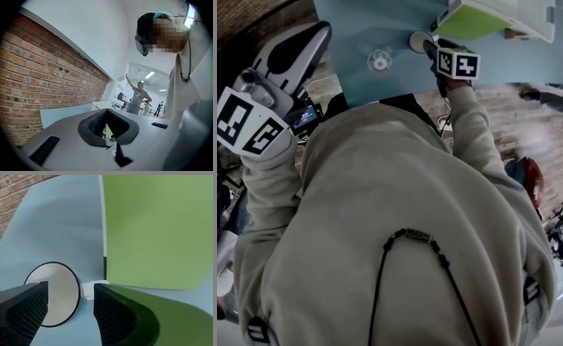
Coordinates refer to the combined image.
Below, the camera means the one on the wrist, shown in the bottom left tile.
nearer the camera? the blue table at x=53, y=224 or the surface at x=47, y=196
blue table at x=53, y=224

Can you tell how far the surface at x=126, y=222 is from the camera? (Unit: inches)
4.4

Depth check: is the surface at x=127, y=181 in front of the surface at x=35, y=251 from the camera's point of view?
Yep.

